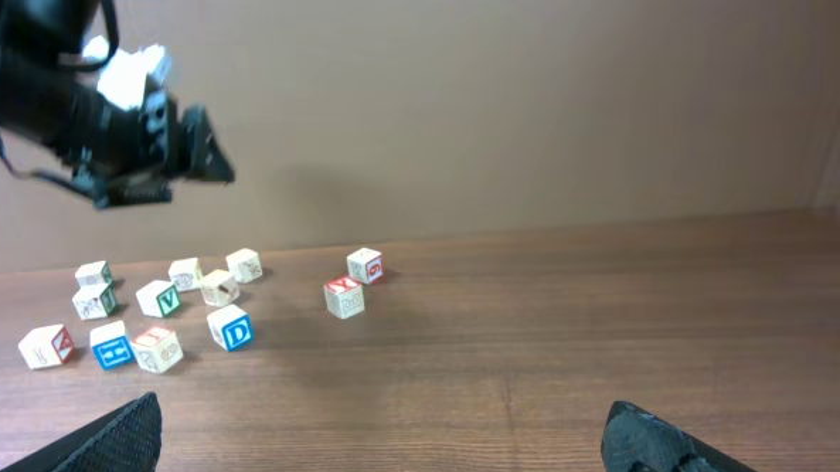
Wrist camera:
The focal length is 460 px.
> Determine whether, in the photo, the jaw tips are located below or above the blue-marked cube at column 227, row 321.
Below.
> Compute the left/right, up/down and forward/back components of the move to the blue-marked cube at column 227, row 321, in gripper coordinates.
15.0 centimetres left; 16.9 centimetres down; 29.9 centimetres forward.
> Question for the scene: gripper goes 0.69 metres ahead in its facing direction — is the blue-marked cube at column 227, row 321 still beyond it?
No.
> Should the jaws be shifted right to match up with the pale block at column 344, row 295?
No.
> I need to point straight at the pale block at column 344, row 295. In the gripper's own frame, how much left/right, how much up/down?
4.0 centimetres left; 16.0 centimetres down.
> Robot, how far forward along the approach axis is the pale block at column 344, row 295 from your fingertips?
33.3 centimetres.
